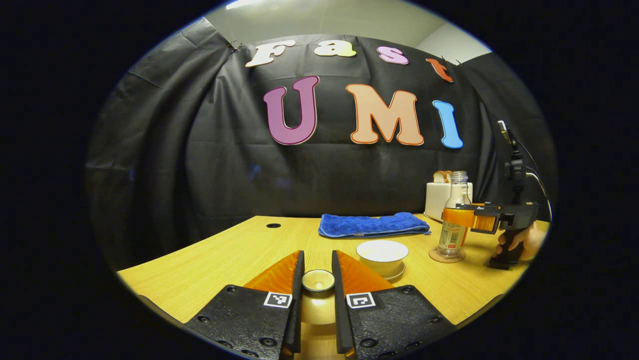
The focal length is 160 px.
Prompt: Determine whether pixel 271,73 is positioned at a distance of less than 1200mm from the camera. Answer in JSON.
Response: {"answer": true}

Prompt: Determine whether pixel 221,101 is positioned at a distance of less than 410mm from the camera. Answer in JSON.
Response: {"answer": false}

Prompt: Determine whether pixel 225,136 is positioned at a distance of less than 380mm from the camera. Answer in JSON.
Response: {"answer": false}

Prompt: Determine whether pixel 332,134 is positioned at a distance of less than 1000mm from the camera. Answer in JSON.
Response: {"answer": true}

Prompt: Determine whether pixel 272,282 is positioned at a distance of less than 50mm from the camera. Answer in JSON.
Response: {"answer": false}

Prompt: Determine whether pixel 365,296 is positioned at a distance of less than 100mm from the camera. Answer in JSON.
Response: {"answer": true}

